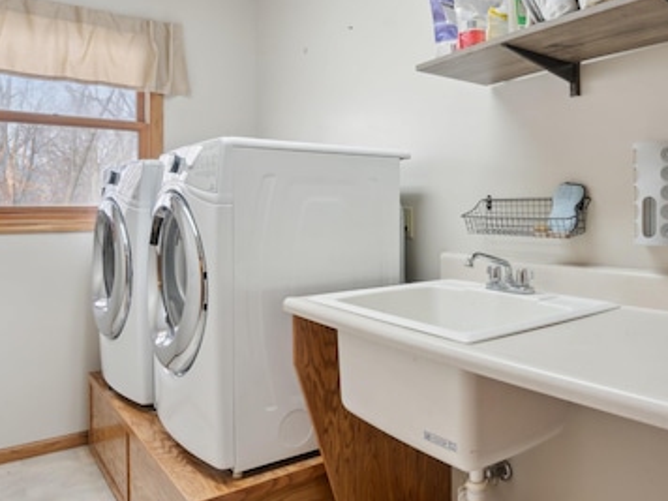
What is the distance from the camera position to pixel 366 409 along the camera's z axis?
150 centimetres

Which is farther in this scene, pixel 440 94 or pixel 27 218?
pixel 27 218

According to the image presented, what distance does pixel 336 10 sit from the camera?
2.68m

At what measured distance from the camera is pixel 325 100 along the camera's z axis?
2834mm

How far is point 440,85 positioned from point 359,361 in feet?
3.78

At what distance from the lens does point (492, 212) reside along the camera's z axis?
1851 mm

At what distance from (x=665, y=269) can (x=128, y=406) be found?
7.12 feet

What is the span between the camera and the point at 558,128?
5.33 feet

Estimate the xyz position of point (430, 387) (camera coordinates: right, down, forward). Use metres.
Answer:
(0.23, 0.31, 1.29)

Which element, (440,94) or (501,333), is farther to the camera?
(440,94)

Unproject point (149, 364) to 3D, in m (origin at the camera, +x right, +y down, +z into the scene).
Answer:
(-0.73, 0.45, 2.38)

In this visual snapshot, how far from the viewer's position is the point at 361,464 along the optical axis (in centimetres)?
188

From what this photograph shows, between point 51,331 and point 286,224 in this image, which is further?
point 51,331

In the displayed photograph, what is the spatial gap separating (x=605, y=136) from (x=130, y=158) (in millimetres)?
2578

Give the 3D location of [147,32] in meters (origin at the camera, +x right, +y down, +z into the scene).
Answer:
(-1.02, -1.22, 3.15)

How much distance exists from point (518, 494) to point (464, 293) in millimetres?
697

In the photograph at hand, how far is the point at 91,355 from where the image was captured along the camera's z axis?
3146 millimetres

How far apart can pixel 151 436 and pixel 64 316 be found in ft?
3.92

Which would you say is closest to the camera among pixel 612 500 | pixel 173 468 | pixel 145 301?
pixel 612 500

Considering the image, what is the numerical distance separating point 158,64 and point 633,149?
264cm

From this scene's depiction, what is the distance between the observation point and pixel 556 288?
1.57 metres

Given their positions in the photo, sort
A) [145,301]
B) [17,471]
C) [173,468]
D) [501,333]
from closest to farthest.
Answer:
[501,333] < [173,468] < [145,301] < [17,471]

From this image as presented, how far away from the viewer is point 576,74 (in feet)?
5.09
